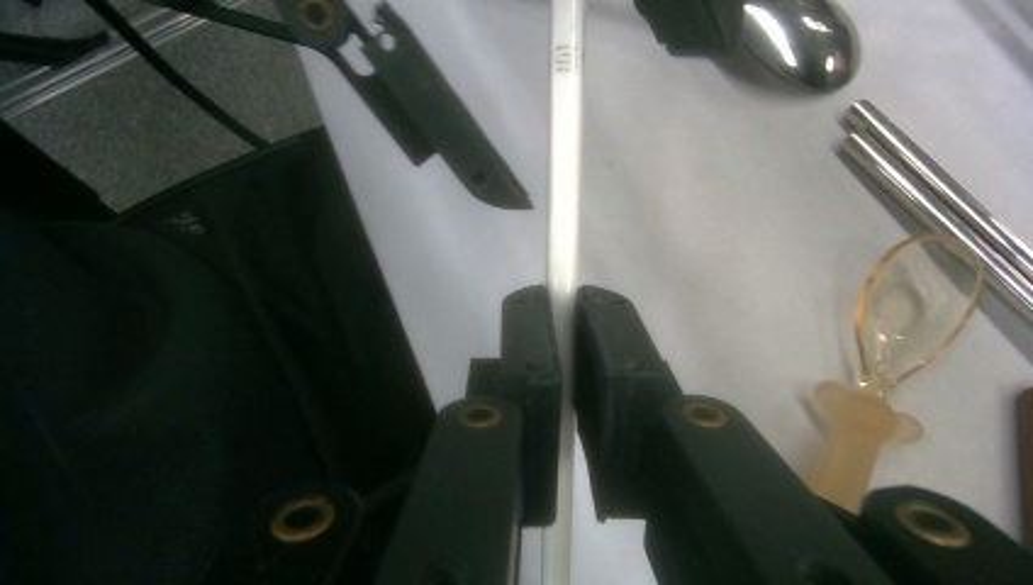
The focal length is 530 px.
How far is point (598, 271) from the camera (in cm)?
17.6
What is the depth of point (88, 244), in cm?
23.2
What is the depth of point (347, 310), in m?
0.245
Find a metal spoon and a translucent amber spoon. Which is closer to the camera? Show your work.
Metal spoon: pixel (797, 30), depth ~ 18.4 cm
Translucent amber spoon: pixel (924, 286), depth ~ 16.1 cm
Depths: 16.1 < 18.4
Answer: translucent amber spoon
